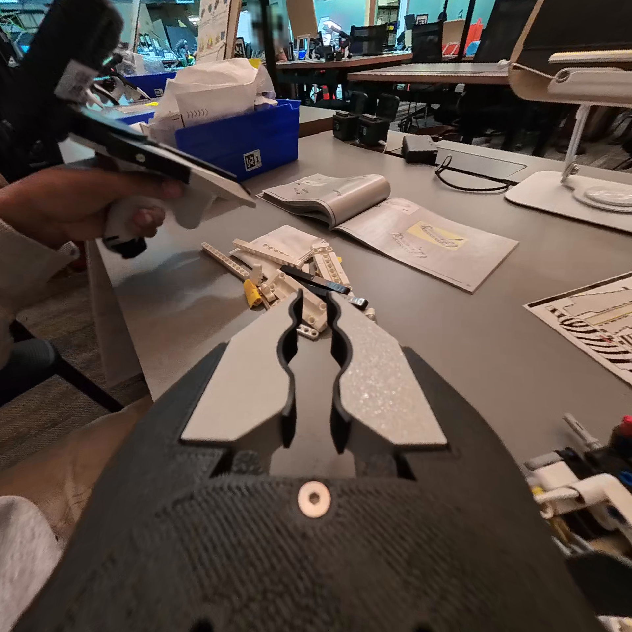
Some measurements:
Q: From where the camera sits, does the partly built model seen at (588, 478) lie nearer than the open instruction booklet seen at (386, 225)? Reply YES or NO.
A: YES
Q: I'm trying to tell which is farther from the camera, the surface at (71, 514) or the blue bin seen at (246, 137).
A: The blue bin seen at (246, 137), by depth.
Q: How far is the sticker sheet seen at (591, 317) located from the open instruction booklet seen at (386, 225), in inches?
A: Estimated: 8.9 inches.
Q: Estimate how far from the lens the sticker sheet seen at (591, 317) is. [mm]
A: Maybe 232 millimetres.
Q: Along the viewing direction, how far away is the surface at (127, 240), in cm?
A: The camera is 27.5 centimetres from the surface at (127, 240).
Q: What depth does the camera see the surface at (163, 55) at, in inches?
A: Its depth is about 168.4 inches.
